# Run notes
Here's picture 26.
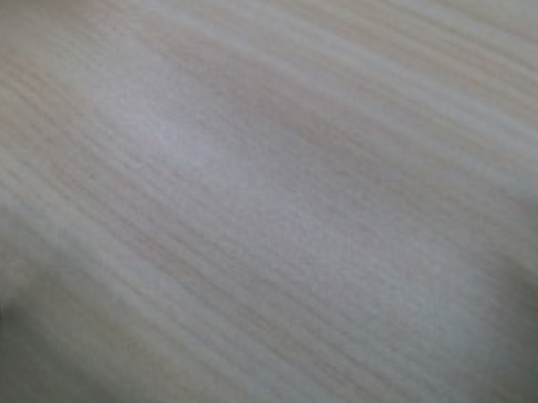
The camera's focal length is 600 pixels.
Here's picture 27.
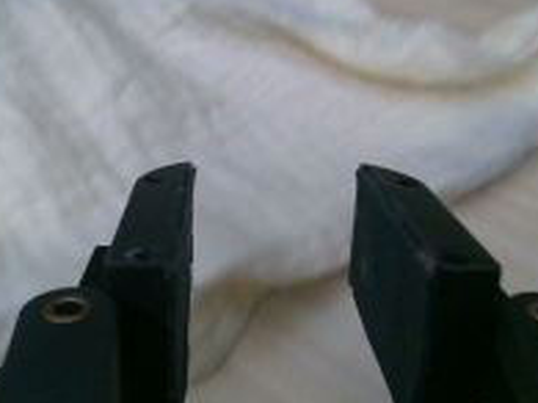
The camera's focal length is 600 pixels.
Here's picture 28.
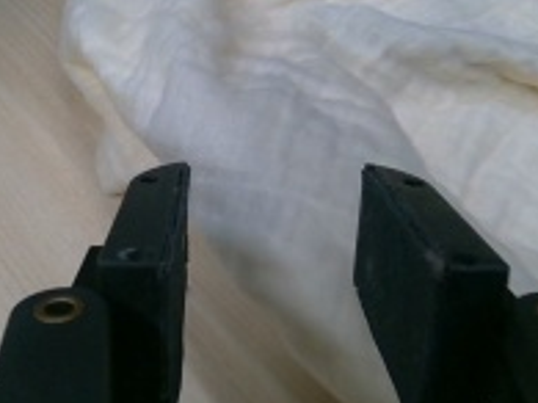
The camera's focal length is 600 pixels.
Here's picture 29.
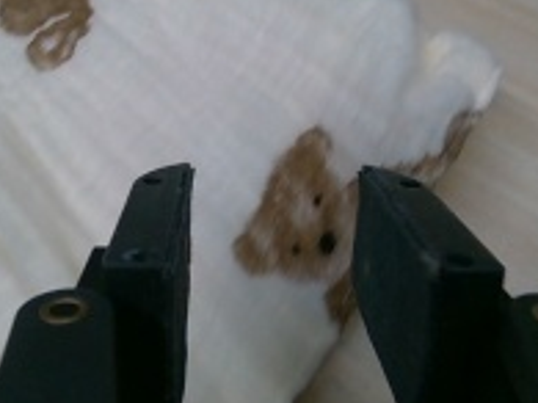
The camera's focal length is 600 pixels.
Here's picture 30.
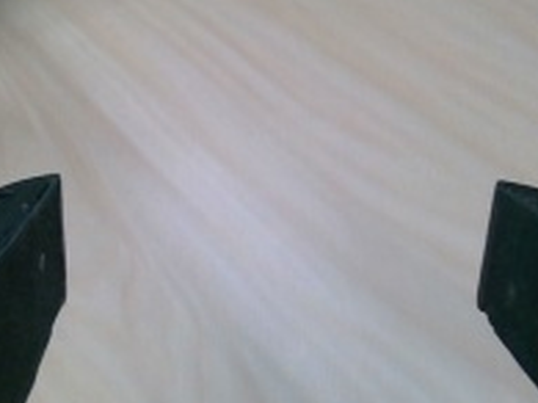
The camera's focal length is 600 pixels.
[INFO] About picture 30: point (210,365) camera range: 8.5 in
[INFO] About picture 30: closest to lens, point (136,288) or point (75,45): Point (136,288)
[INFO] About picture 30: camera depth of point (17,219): 3.1 in
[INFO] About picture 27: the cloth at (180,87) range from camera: 8.4 in
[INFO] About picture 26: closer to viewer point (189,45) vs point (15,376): Point (15,376)
